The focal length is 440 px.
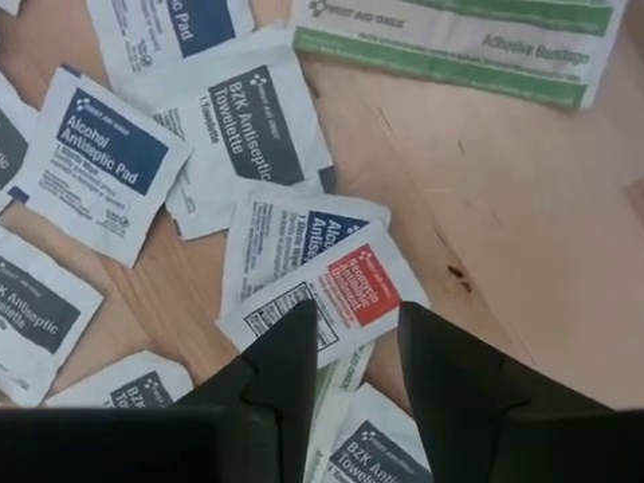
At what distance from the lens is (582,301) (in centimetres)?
13.1

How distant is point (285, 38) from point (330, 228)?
2.36 inches

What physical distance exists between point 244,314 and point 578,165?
11.1 centimetres

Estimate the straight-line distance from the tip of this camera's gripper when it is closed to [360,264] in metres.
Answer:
0.030

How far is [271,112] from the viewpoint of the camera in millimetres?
135

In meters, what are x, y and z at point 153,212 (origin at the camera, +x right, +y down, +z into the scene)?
(-0.055, -0.010, 0.142)

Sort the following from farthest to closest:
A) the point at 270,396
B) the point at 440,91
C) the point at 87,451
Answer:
the point at 440,91 > the point at 270,396 > the point at 87,451

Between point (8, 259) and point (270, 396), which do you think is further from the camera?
point (8, 259)

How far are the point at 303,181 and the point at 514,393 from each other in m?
0.091

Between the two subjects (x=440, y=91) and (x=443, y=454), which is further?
(x=440, y=91)

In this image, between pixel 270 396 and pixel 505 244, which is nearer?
pixel 270 396

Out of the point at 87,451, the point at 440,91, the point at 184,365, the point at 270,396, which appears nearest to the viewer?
the point at 87,451

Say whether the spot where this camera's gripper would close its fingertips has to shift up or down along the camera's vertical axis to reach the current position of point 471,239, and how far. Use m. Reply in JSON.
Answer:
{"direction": "up", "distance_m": 0.019}

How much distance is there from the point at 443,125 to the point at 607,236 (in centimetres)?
5.8

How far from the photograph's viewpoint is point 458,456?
2.85 inches

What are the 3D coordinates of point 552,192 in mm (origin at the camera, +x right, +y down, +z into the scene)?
(68, -14, 129)

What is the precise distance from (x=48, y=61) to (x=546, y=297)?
0.178 metres

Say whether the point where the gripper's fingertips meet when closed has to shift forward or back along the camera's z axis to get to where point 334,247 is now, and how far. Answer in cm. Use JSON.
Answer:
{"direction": "forward", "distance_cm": 2.8}

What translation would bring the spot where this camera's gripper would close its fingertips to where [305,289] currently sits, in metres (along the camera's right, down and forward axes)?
(-0.014, -0.004, 0.031)

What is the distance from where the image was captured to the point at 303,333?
0.085 metres

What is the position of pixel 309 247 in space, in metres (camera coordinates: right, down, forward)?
(-0.004, 0.002, 0.138)

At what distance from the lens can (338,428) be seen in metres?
0.144

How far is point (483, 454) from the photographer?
64mm

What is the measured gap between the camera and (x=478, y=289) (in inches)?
5.30

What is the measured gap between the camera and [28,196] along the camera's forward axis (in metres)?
0.150

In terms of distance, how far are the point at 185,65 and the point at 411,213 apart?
0.085 metres

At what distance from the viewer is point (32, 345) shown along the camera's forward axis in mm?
157
